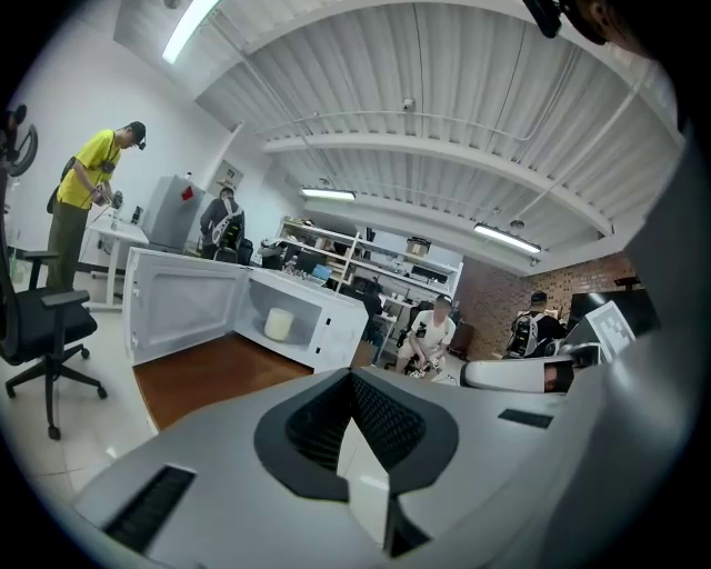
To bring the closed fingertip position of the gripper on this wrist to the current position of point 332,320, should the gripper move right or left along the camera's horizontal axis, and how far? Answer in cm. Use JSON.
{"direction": "left", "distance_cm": 7.0}

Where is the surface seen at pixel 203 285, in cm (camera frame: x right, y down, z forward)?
(-39.3, 0.8, 35.5)

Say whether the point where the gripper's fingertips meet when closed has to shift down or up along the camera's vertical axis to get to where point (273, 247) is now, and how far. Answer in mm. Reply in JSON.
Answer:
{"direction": "up", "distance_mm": 495}

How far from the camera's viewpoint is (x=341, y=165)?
261.2cm

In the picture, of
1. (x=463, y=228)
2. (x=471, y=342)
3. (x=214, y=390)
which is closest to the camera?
(x=214, y=390)

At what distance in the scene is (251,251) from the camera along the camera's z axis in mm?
3030

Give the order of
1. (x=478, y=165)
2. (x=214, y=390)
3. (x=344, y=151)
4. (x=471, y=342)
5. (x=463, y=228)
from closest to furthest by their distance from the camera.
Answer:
(x=214, y=390), (x=478, y=165), (x=344, y=151), (x=463, y=228), (x=471, y=342)

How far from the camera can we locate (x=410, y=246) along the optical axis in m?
2.913

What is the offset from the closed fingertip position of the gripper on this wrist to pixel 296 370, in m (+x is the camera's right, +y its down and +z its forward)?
(-0.190, 0.227, 0.370)

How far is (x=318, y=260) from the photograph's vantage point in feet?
10.034

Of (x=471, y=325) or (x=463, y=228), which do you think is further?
(x=471, y=325)

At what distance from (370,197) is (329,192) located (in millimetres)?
948

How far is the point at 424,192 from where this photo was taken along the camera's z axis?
2.537 meters

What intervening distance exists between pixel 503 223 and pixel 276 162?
4.606 m

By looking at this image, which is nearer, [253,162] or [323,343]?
[323,343]

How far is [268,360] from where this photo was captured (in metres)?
0.467

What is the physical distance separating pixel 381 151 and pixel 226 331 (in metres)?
2.679

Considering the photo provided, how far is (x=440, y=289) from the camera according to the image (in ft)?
8.820

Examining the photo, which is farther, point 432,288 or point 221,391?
point 432,288

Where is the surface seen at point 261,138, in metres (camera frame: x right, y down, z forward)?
(-1.634, -2.563, 2.211)

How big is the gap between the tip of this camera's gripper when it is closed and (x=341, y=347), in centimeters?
39.2

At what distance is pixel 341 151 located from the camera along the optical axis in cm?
226.7

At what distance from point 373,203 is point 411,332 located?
2.677 meters

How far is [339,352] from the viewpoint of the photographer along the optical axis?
1.553ft

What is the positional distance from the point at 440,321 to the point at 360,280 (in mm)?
1047

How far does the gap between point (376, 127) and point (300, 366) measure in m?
2.482

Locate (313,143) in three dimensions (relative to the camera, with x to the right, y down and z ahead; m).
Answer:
(-0.567, -1.980, 1.967)
